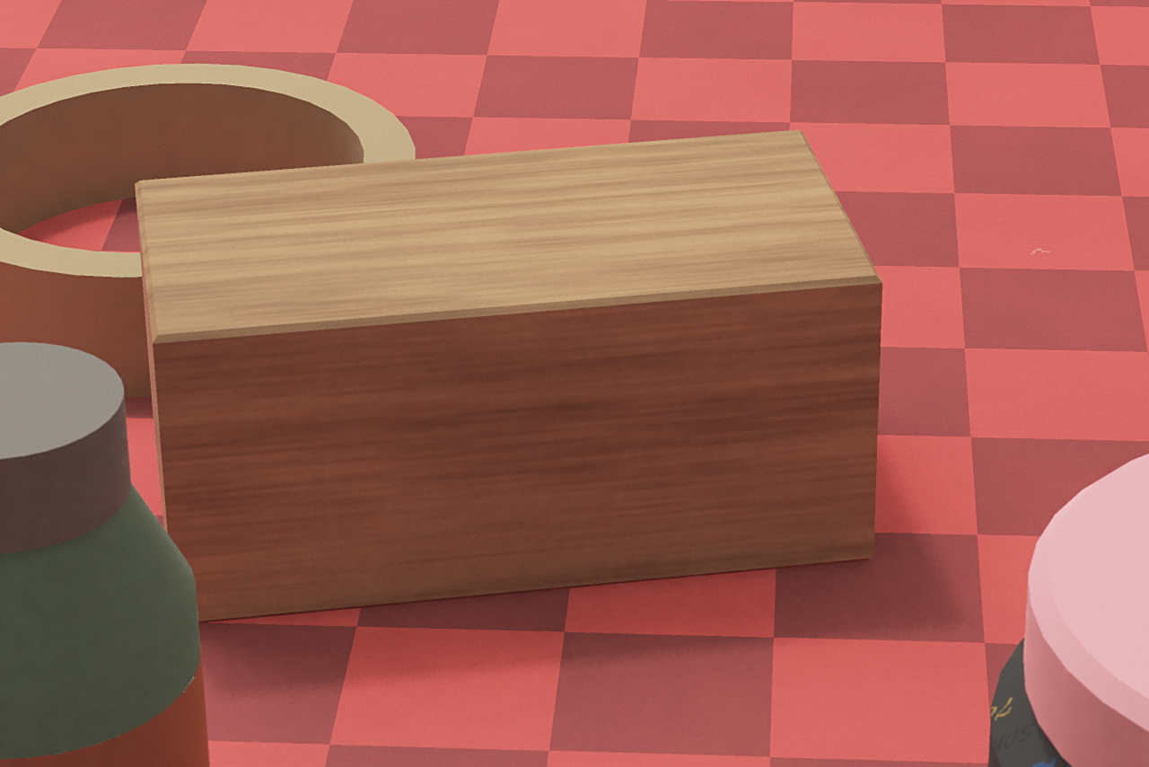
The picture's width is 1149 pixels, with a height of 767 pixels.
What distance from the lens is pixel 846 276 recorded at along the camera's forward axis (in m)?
0.54

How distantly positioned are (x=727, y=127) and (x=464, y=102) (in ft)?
0.19

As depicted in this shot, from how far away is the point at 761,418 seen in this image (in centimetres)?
55.2

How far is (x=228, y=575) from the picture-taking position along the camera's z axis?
550 mm

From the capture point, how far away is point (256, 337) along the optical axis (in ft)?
1.74

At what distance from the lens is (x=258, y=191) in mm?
574

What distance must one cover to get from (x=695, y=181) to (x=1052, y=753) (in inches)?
8.44

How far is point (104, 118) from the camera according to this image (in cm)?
68.5

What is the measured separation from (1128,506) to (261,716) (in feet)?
0.59

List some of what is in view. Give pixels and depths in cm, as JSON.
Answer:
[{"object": "block", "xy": [509, 372], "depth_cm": 54.1}]

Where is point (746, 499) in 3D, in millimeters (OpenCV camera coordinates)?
(28, 19, 558)

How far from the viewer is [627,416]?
548mm

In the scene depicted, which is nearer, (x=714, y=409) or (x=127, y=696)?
(x=127, y=696)

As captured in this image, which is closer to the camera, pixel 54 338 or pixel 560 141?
pixel 54 338

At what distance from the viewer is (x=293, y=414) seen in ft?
1.76

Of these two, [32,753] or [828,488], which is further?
[828,488]

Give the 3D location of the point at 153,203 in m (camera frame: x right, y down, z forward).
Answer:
(-0.069, -0.030, 0.570)

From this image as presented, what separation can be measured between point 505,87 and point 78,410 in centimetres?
32.9
